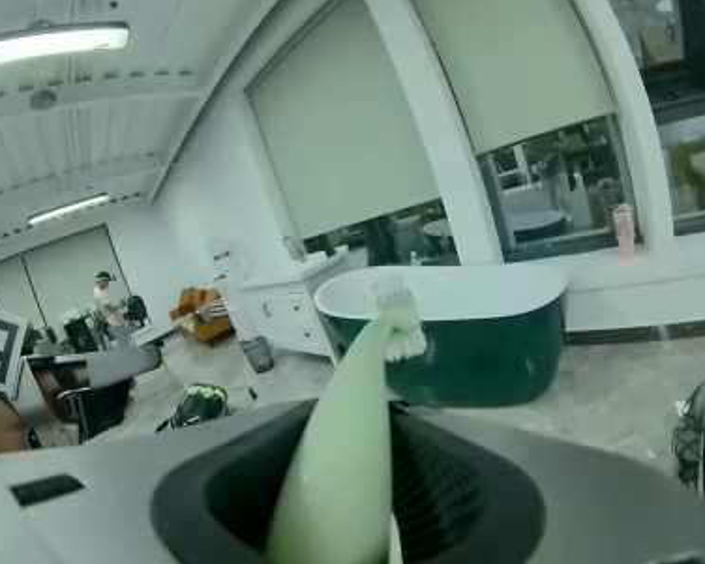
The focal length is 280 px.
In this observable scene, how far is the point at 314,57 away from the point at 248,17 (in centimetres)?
58.7

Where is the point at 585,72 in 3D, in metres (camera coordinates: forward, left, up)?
(0.884, -1.102, 0.960)

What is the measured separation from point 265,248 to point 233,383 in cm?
131.2

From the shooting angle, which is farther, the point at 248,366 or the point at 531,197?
the point at 248,366

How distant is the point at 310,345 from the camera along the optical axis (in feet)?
6.712

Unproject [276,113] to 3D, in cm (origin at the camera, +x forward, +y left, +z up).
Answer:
(215.9, 66.3, 145.8)

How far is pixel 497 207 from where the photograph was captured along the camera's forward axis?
5.294 feet

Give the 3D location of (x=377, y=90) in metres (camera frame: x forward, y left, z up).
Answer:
(1.559, -0.163, 1.209)

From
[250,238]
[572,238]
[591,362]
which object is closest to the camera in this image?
[591,362]

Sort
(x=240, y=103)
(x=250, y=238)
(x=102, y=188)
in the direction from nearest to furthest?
(x=240, y=103), (x=250, y=238), (x=102, y=188)

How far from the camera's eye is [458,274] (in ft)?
5.105

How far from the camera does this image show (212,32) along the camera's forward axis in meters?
1.646

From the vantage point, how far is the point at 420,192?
1.691 meters

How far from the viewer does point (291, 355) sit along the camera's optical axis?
99.09 inches

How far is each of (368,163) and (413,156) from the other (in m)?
0.346

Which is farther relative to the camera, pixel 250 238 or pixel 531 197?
pixel 250 238

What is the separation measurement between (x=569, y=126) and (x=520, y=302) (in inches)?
36.15

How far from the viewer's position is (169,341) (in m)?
4.412

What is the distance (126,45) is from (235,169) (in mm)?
1468

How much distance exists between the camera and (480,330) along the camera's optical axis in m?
1.002

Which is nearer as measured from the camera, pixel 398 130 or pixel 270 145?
pixel 398 130

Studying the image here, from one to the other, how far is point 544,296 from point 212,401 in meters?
2.003

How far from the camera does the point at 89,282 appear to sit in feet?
13.082
